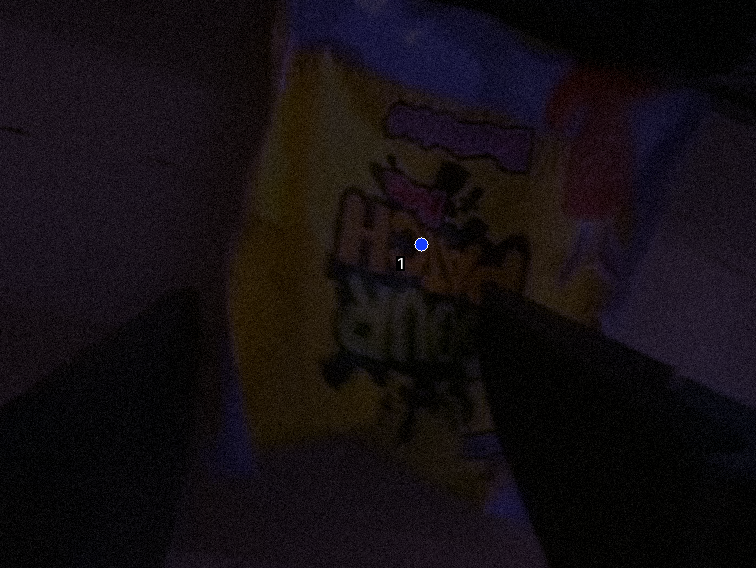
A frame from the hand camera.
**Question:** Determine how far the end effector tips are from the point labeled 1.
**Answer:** ~1.8 centimeters.

